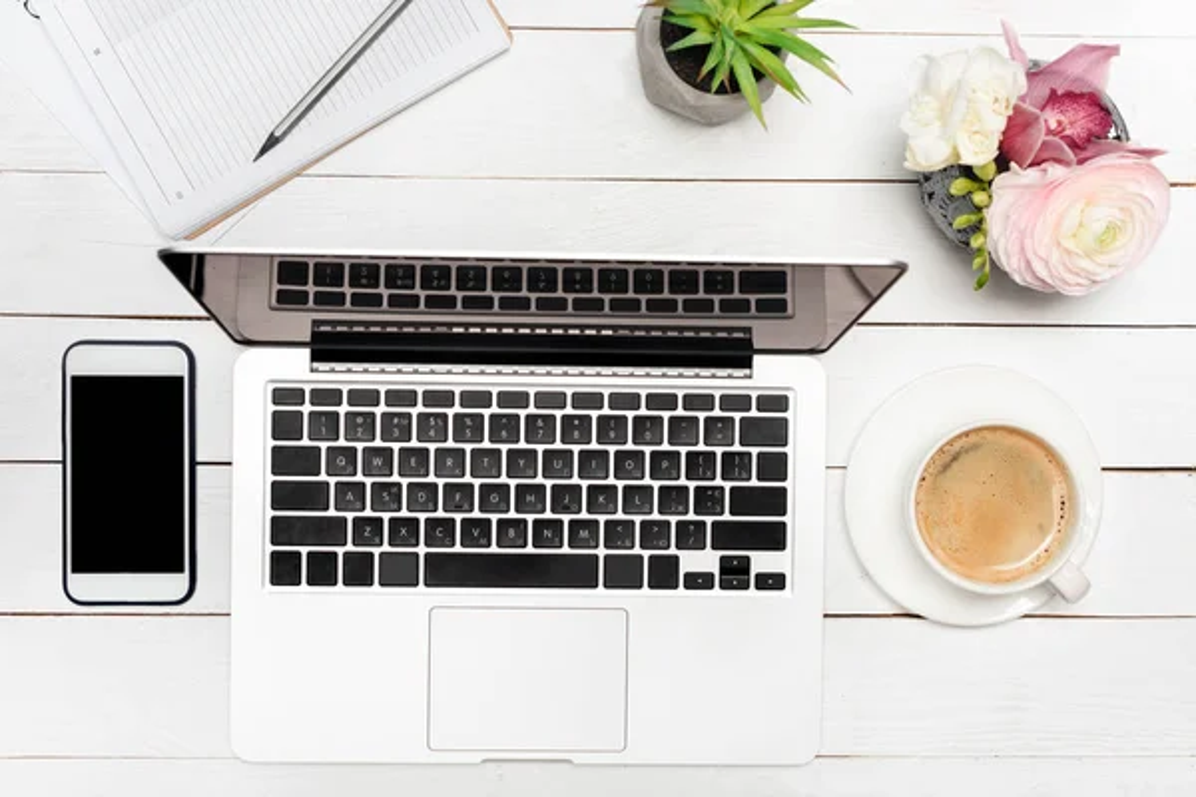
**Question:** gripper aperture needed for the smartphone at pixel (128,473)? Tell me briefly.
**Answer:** Just about 2.8 inches.

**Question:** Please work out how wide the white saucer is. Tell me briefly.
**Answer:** 5.5 inches, roughly.

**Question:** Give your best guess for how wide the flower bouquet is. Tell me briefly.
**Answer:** My estimate is 6.0 inches.

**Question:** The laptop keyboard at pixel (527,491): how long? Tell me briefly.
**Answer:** 10.9 inches or so.

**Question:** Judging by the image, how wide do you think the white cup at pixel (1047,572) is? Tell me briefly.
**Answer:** About 3.4 inches.

